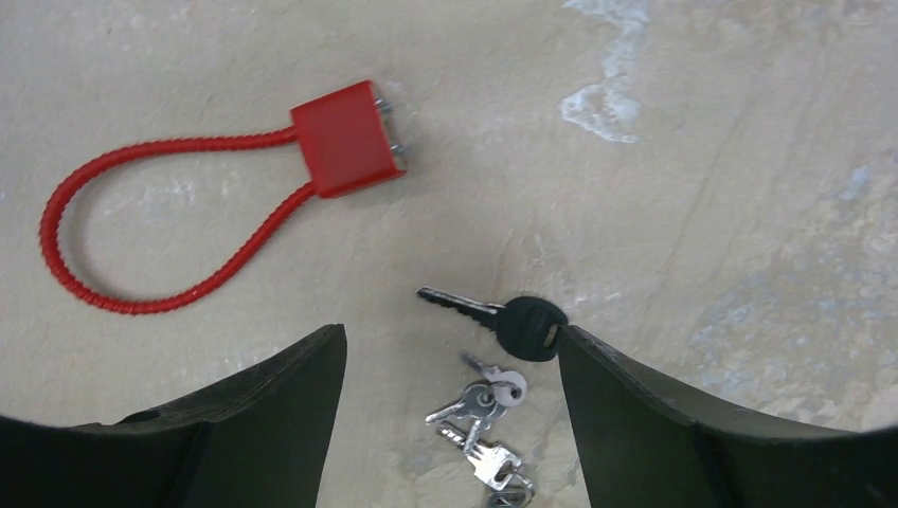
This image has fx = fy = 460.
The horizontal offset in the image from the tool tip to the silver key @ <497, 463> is 2 centimetres to the right.
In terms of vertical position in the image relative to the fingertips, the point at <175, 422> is further down.
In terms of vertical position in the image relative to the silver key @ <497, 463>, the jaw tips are further up.
